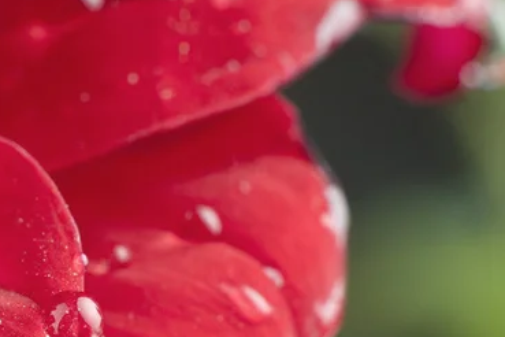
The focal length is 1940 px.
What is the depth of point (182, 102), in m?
0.074
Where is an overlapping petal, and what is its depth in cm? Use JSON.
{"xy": [231, 210], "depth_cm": 7.6}
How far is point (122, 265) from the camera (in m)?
0.074
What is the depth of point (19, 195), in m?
0.069
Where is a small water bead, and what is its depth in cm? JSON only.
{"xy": [75, 323], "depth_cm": 6.6}
